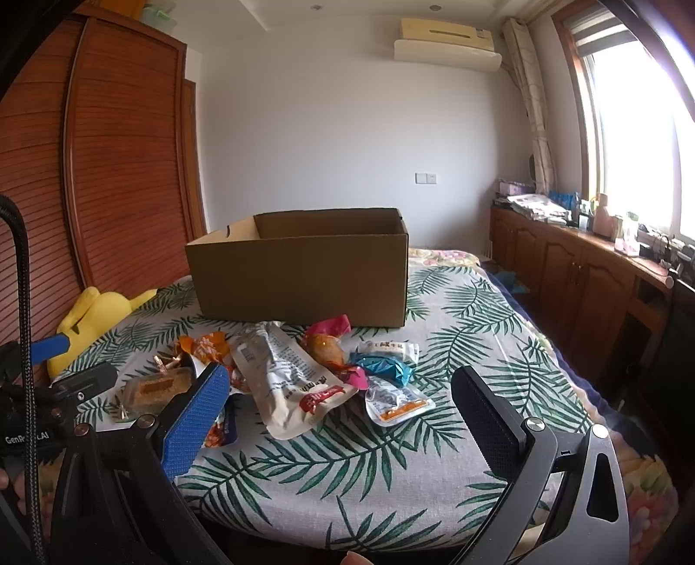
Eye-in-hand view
I want to know how far the bed @ (456, 339) is from the camera. about 30.2 centimeters
At what distance from the camera does point (412, 206) appear? about 202.7 centimeters
What's the front-to-back distance from point (353, 370) to point (153, 243), relative to the camera? about 73.7 centimeters
Please compute the straight-line distance between the bed @ (456, 339) and point (217, 304). about 33.0 centimeters
What margin of depth does point (226, 362) have over point (424, 451)? about 10.0 centimeters
Estimate the camera's range to point (217, 304). about 36.3 centimeters
What is the Euclidean distance between point (153, 243) and point (353, 370)? about 115.3 centimeters
